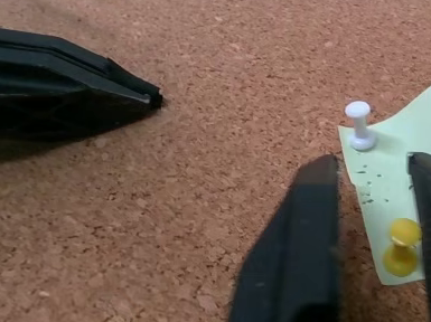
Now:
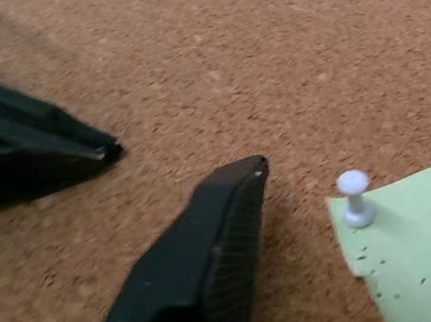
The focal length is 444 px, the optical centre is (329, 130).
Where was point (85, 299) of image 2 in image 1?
[143, 208]
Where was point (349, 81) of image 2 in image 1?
[352, 46]
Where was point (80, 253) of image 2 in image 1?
[134, 177]
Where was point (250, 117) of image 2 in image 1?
[268, 76]
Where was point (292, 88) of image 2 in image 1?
[303, 53]
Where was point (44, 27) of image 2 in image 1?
[83, 15]
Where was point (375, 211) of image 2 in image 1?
[377, 138]
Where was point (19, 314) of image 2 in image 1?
[91, 219]
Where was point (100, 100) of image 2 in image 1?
[138, 68]
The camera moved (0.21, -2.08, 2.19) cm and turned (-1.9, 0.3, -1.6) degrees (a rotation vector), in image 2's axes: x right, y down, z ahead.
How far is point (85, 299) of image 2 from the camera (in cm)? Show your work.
In image 1: (143, 208)
Lens distortion: small
Without the rotation = (143, 208) rotated by (1.9, -0.3, 1.6) degrees = (139, 188)
Shift in y = 188 - 299 = -111 px
Pixels from centre = 188 - 130 = 58 px
Depth = (focal length * move down - pixels from centre * move ahead) / shift = (444 * (-2.08) - 58 * 2.19) / (-111) = (-923.52 - 127.02) / (-111) = -1050.54 / (-111) = 9.5 cm
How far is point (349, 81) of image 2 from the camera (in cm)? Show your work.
In image 1: (352, 46)
Lens distortion: small
Without the rotation = (352, 46) rotated by (1.9, -0.3, 1.6) degrees = (352, 31)
Shift in y = 31 - 81 = -50 px
Pixels from centre = 31 - 130 = -99 px
Depth = (focal length * move down - pixels from centre * move ahead) / shift = (444 * (-2.08) - (-99) * 2.19) / (-50) = (-923.52 - (-216.81)) / (-50) = -706.71 / (-50) = 14.1 cm
